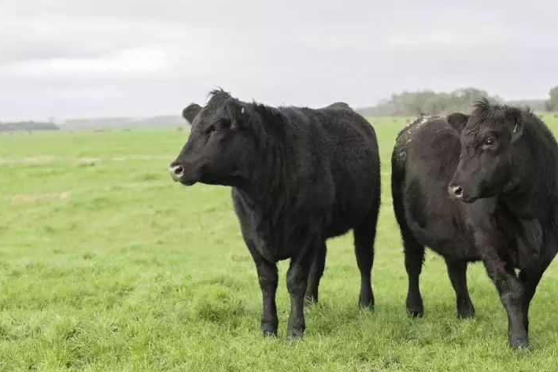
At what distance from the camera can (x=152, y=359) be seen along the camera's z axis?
20.5 feet

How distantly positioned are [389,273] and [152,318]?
17.9 feet

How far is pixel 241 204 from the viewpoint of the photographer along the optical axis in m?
7.31

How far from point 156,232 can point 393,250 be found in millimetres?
6326

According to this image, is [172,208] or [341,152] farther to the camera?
[172,208]

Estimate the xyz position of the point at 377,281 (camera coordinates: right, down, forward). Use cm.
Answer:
(157, 153, 1090)

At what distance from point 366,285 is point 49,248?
910 cm

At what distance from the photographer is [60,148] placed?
56.6m

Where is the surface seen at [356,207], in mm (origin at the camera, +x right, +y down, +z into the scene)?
(948, 258, 8254)

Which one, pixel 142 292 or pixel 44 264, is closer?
pixel 142 292

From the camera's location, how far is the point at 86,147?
56266 millimetres

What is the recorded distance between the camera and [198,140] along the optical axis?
22.0 ft

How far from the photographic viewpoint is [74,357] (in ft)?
21.0

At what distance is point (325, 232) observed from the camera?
25.0 ft

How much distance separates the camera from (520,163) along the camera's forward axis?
6.41 m

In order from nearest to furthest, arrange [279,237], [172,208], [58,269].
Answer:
[279,237], [58,269], [172,208]

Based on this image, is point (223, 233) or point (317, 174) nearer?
point (317, 174)

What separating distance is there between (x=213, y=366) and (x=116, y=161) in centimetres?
3288

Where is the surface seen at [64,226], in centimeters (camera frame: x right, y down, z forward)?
(-603, 113, 1853)

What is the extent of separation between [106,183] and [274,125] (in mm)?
20536

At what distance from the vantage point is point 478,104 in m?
6.54

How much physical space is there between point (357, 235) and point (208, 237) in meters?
8.42

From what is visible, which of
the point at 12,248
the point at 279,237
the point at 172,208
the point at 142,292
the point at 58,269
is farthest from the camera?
the point at 172,208
